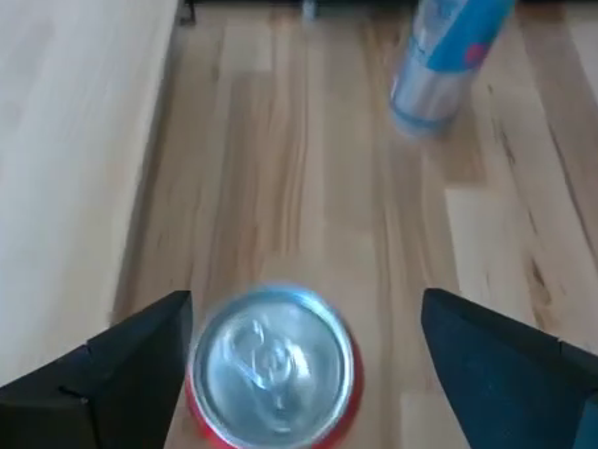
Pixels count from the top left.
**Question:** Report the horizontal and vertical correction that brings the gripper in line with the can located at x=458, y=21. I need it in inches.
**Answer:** right 3.8 in, up 3.5 in

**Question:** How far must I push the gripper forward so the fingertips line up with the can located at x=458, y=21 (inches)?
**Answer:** about 6.8 in

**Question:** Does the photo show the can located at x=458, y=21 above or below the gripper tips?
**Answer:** above

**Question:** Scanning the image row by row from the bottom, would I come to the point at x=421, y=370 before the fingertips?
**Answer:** yes

